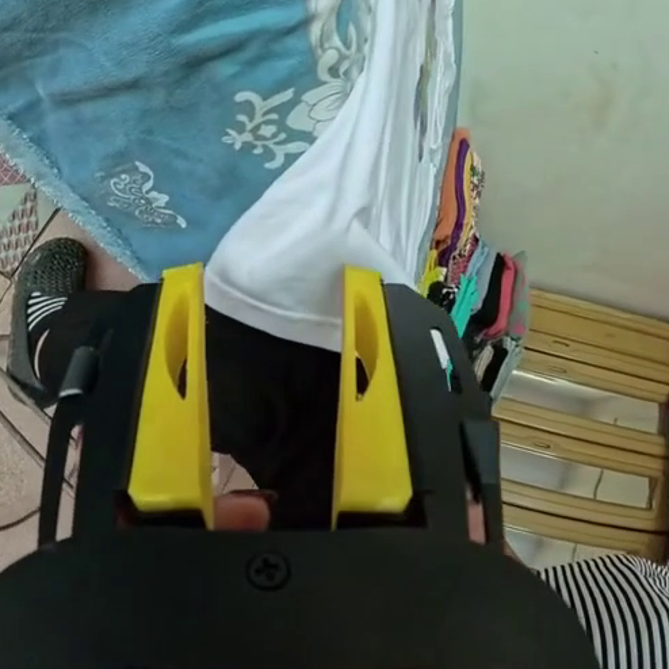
Q: In this picture, how far from the camera is the surface at (566,327)? In meters, please. Tell me briefly.
A: The distance from the camera to the surface at (566,327) is 2.56 m.
Q: In this picture, how far from the camera is the surface at (595,339)? In meters, please. Tell me briefly.
A: The distance from the camera to the surface at (595,339) is 2.52 m.
Q: In this picture, how far from the camera is the surface at (580,230)? In meters, please. Tell me briefly.
A: The distance from the camera to the surface at (580,230) is 1.97 m.
Q: In this picture, how far from the camera is the surface at (358,37)? In meters, please. Tell me briefly.
A: The distance from the camera to the surface at (358,37) is 0.27 m.
Q: In this picture, how far from the camera is the surface at (541,187)? In meters, please. Tell me briefly.
A: The distance from the camera to the surface at (541,187) is 1.80 m.
Q: In this picture, how far from the camera is the surface at (585,385)? In meters, please. Tell me briefly.
A: The distance from the camera to the surface at (585,385) is 2.51 m.
